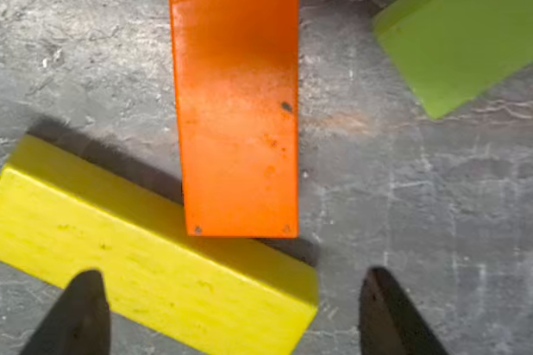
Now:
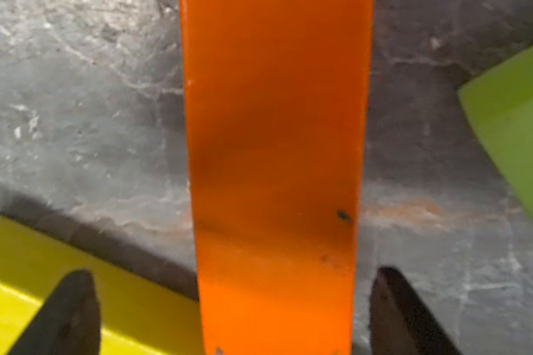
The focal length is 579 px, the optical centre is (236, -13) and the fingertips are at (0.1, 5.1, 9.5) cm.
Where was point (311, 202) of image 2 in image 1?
[262, 97]
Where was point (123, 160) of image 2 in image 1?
[124, 84]
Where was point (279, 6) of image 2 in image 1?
out of view
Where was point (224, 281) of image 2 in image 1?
[200, 167]
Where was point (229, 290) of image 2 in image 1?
[204, 176]
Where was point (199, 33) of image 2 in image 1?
out of view
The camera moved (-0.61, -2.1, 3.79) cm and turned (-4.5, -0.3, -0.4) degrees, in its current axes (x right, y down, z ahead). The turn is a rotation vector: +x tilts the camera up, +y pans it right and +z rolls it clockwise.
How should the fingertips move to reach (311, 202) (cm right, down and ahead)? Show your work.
Match in image 1: (262, 97)
Lens distortion: small
Corrected for the turn = (262, 97) rotated by (4.5, 0.3, 0.4) degrees = (264, 51)
Disparity in y = 51 - 202 = -151 px
Pixels from centre = 51 - (-13) = 64 px
Depth = (focal length * move down - pixels from centre * move ahead) / disparity = (579 * (-2.1) - 64 * 3.79) / (-151) = (-1215.9 - 242.56) / (-151) = -1458.46 / (-151) = 9.7 cm
Right of the camera ≈ 1.2 cm
Down from the camera ≈ 3.4 cm
Offset = (right, down, depth) - fingertips = (1.2, 3.4, 9.7) - (0.1, 5.1, 9.5) = (1.1, -1.7, 0.2) cm
Between the fingers? maybe
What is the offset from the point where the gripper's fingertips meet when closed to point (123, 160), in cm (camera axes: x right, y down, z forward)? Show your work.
Match in image 1: (124, 84)
Lens distortion: small
Corrected for the turn = (124, 84) rotated by (4.5, 0.3, 0.4) degrees = (128, 37)
Disparity in y = 37 - 160 = -123 px
Pixels from centre = 37 - (-13) = 50 px
Depth = (focal length * move down - pixels from centre * move ahead) / disparity = (579 * (-2.1) - 50 * 3.79) / (-123) = (-1215.9 - 189.5) / (-123) = -1405.4 / (-123) = 11.4 cm
Right of the camera ≈ -2.2 cm
Down from the camera ≈ 3.2 cm
Offset = (right, down, depth) - fingertips = (-2.2, 3.2, 11.4) - (0.1, 5.1, 9.5) = (-2.3, -1.9, 1.9) cm
Between the fingers? no
